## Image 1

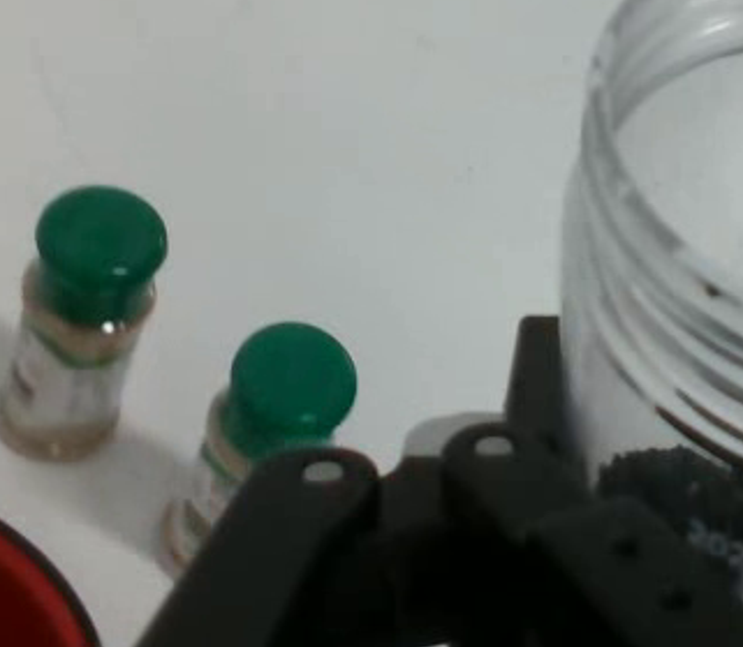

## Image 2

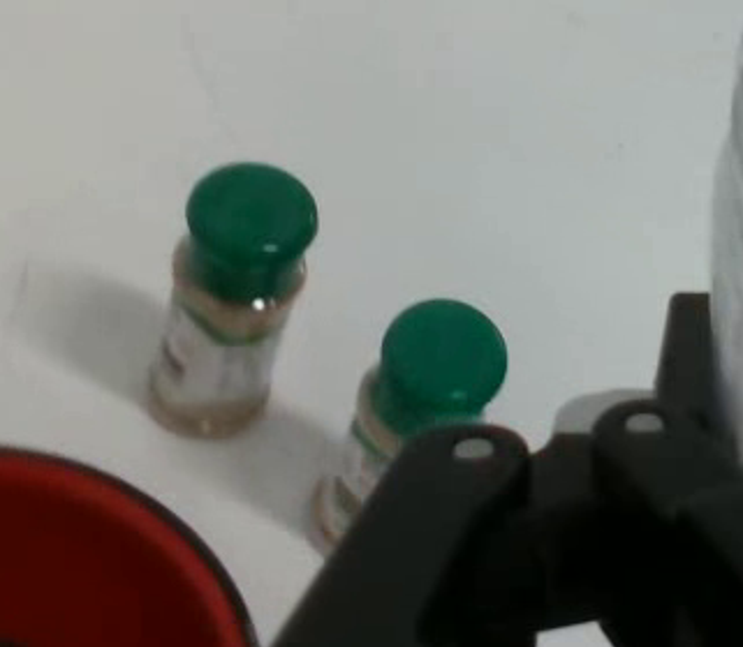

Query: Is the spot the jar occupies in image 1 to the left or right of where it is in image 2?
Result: left
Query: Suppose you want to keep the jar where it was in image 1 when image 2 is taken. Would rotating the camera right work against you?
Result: no
